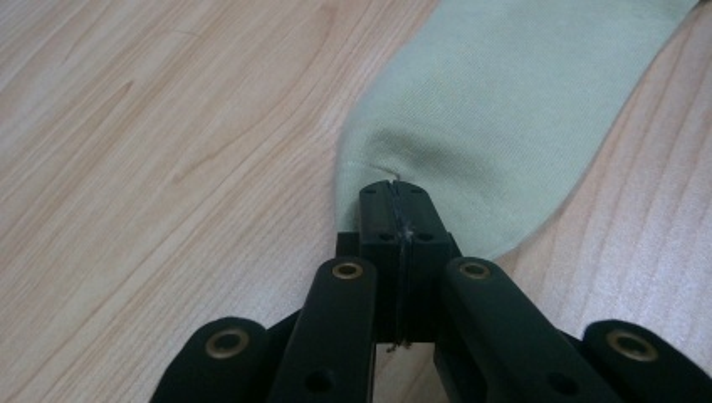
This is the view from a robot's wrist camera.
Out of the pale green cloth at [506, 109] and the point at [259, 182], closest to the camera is the pale green cloth at [506, 109].
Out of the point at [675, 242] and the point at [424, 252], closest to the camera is the point at [424, 252].
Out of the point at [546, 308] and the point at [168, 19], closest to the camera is the point at [546, 308].
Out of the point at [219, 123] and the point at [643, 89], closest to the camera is the point at [643, 89].
